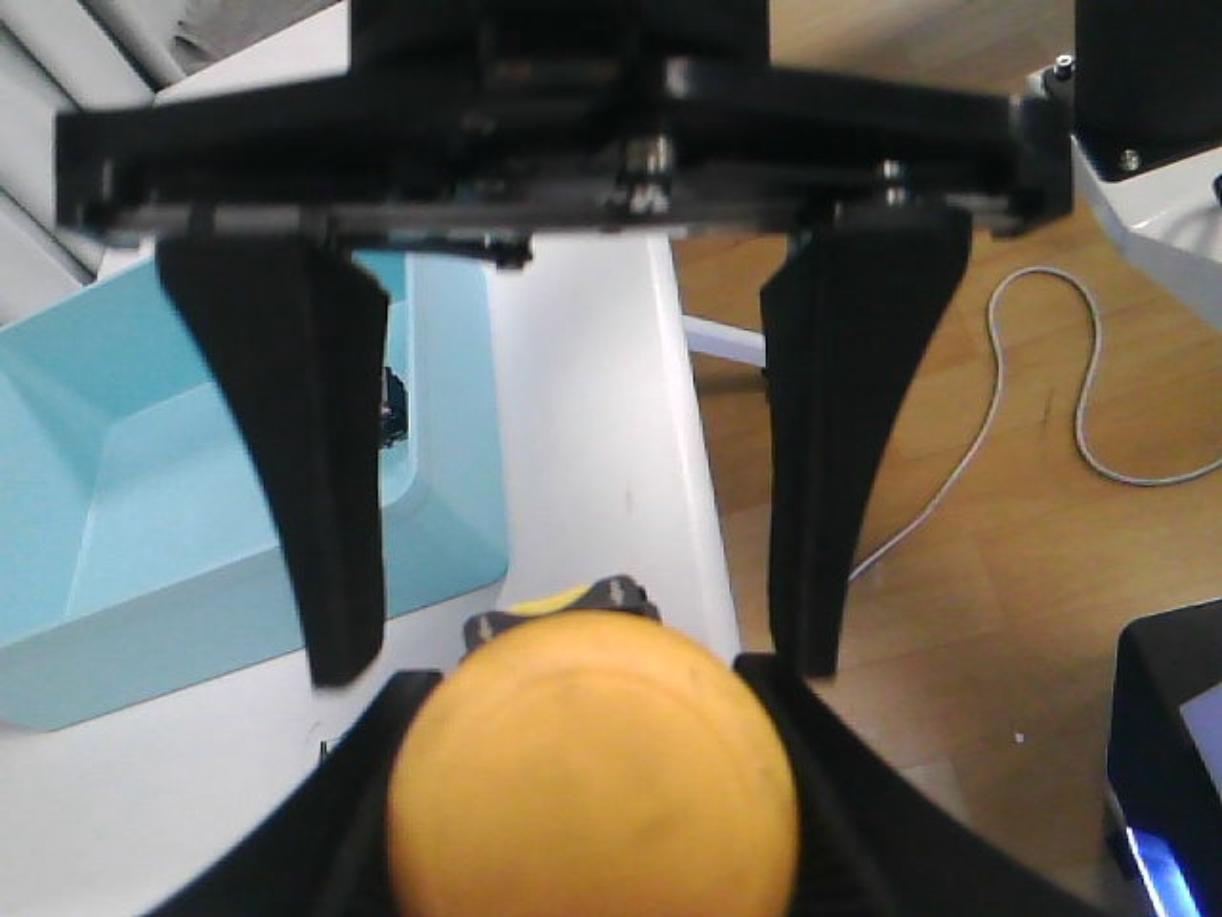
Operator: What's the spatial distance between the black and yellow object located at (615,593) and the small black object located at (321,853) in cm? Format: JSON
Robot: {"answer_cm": 5.0}
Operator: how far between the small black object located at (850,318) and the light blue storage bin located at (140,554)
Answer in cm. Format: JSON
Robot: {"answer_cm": 54.9}
